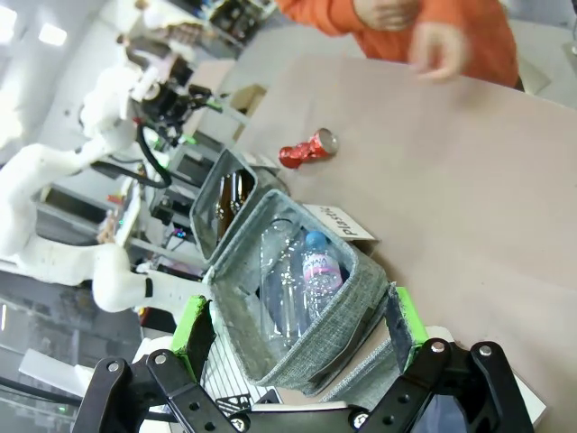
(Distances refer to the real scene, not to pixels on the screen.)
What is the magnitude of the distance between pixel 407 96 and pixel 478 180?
0.735ft

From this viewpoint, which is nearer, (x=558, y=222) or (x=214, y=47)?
(x=558, y=222)

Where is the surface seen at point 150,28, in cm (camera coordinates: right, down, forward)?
(-193.2, -269.9, 370.2)

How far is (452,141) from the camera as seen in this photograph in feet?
1.385

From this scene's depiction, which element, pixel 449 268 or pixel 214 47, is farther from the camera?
pixel 214 47

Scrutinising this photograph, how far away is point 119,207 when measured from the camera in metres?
2.490

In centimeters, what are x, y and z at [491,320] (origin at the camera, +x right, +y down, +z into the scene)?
(22.4, 10.8, 30.2)

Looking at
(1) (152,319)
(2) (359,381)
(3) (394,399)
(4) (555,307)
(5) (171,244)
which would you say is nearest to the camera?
(3) (394,399)

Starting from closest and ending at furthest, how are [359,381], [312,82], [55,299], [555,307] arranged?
[555,307] → [359,381] → [312,82] → [55,299]

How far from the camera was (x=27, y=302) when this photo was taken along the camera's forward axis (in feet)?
9.892

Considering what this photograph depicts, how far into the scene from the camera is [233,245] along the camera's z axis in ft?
1.985

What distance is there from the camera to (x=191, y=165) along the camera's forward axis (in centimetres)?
248.5

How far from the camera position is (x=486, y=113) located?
1.271 feet

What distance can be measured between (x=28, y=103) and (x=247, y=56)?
10.902 ft

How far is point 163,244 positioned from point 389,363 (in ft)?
7.830

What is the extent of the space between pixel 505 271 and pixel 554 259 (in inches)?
2.40

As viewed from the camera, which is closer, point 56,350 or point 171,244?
point 171,244

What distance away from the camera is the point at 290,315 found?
1.724ft

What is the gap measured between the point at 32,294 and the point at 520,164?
15.063 feet

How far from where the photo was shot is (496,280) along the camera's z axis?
12.40 inches

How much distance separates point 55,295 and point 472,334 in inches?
177.11

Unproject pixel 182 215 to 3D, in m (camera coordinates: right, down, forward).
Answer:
(-0.797, -0.056, 2.363)

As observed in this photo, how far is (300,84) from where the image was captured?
82.6cm
